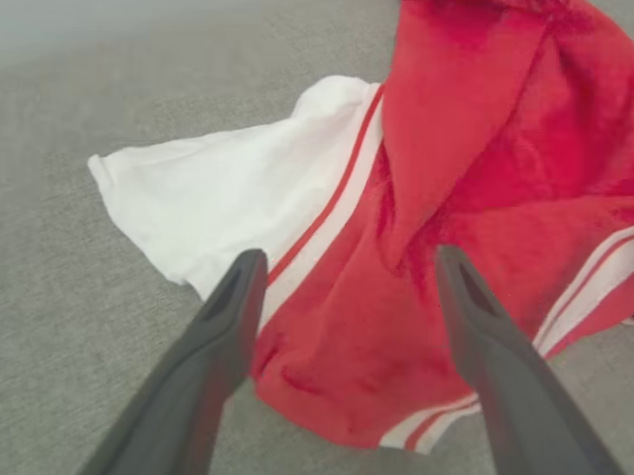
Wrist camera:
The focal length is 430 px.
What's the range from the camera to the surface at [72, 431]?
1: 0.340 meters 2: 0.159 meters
2
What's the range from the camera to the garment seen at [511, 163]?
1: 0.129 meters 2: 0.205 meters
2
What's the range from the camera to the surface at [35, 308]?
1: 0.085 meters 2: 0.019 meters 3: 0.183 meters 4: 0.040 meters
3
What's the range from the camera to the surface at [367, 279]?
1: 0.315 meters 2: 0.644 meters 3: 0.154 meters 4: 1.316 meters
3
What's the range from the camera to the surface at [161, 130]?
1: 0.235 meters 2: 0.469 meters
1
